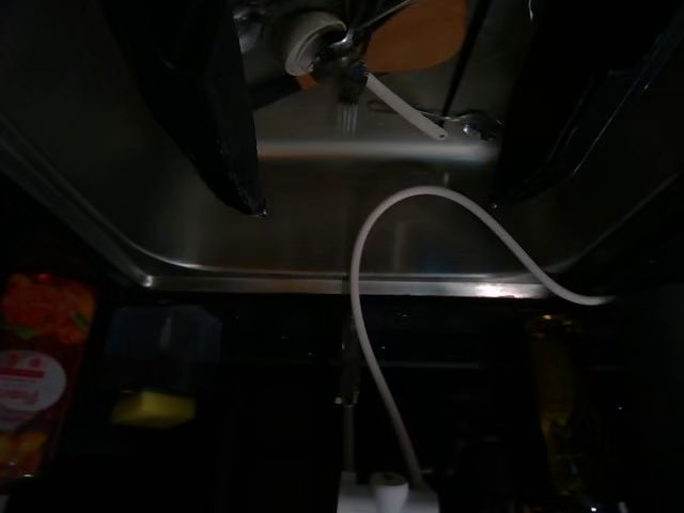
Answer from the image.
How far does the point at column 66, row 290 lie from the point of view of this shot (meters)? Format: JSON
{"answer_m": 0.452}
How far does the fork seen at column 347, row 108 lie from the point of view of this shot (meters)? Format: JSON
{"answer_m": 0.508}
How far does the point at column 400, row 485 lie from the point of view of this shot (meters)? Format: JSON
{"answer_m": 0.335}
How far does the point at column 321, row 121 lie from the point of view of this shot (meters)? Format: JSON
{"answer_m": 0.526}
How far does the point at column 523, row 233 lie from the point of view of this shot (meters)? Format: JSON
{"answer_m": 0.498}
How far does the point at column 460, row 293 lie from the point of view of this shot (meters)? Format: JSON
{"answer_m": 0.512}
